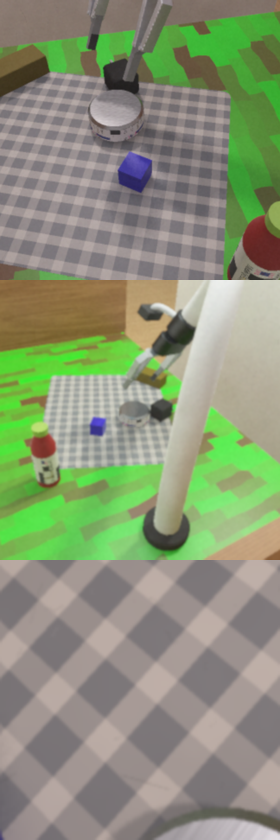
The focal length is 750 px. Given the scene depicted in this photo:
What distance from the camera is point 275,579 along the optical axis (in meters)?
0.290

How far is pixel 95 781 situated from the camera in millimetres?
290

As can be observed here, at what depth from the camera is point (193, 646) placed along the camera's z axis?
293 mm

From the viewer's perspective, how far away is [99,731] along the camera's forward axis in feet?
0.969

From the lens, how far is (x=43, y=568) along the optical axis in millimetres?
322

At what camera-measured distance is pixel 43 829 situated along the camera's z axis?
291 millimetres
